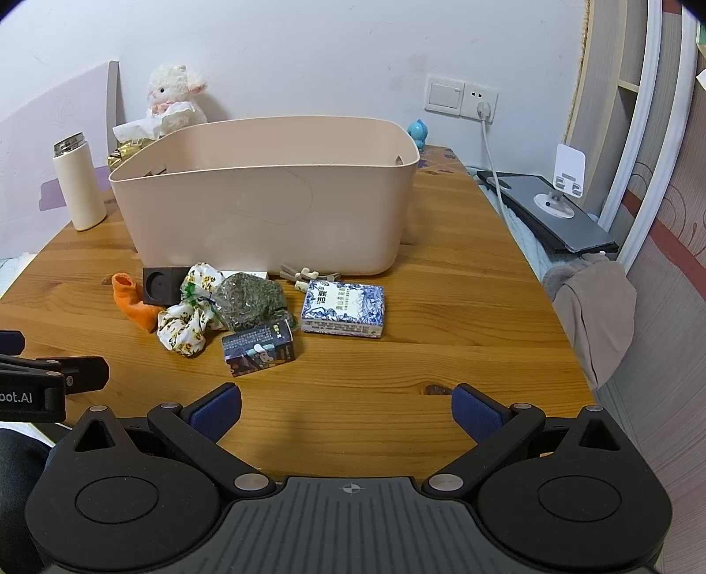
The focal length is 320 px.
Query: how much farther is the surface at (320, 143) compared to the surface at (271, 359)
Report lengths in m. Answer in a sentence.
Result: The distance from the camera to the surface at (320, 143) exceeds that to the surface at (271, 359) by 0.156 m.
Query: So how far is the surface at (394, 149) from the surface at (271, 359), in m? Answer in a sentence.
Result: The actual distance between the surface at (394, 149) and the surface at (271, 359) is close to 0.280 m.
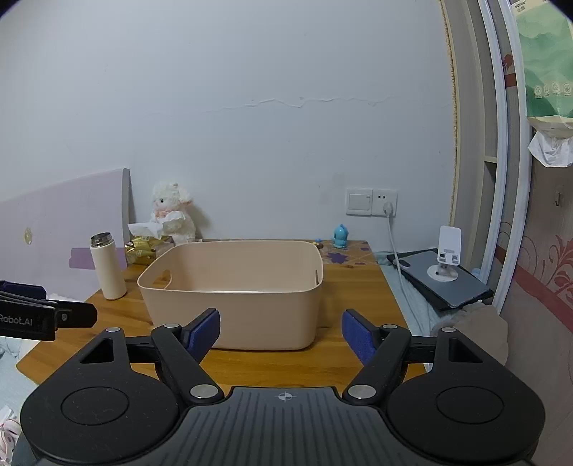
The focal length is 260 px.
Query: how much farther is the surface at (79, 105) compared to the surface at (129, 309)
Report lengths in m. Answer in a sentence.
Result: The distance from the camera to the surface at (79, 105) exceeds that to the surface at (129, 309) by 0.247 m.
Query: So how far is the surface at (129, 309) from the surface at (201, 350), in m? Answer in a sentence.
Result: The actual distance between the surface at (129, 309) and the surface at (201, 350) is close to 0.501 m.
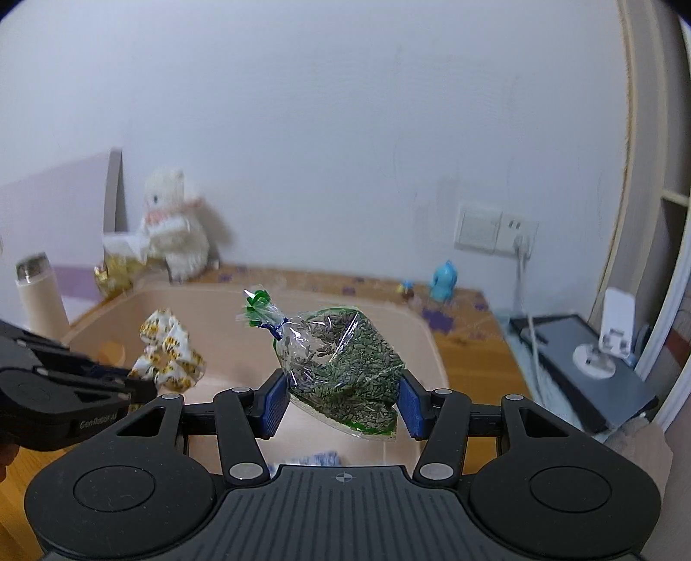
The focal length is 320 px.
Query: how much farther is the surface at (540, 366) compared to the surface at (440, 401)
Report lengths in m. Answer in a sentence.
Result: The distance from the camera to the surface at (540, 366) exceeds that to the surface at (440, 401) by 0.388 m.
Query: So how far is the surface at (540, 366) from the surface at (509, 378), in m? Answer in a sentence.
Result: The actual distance between the surface at (540, 366) and the surface at (509, 378) is close to 0.171 m.
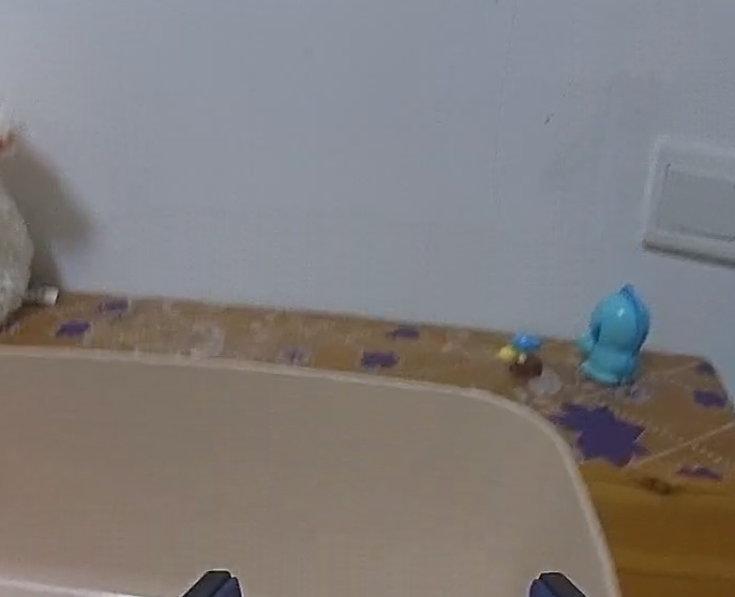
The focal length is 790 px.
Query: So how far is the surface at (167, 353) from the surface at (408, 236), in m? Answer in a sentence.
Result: The actual distance between the surface at (167, 353) and the surface at (408, 236) is close to 0.209 m.
